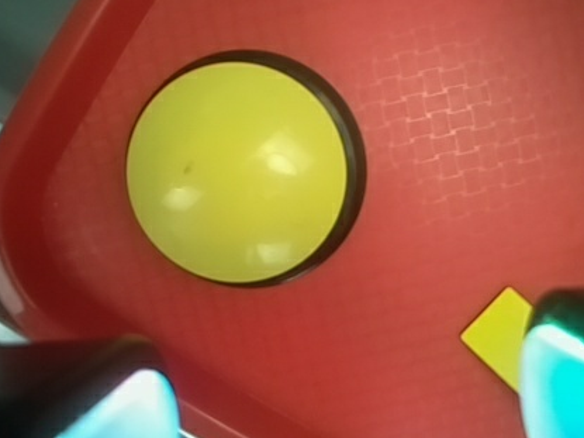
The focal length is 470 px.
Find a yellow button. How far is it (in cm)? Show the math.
Pixel: (238, 155)
Opposite edges: (127, 172), (349, 172)
Apparent span = 349 − 127 = 222 px
Actual span ≈ 7.1 cm
Distance = focal length × actual span ÷ apparent span = 470 × 7.1 ÷ 222 = 15.0 cm
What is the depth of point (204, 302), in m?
0.184
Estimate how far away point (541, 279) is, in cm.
19.2
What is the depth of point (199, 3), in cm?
17.3
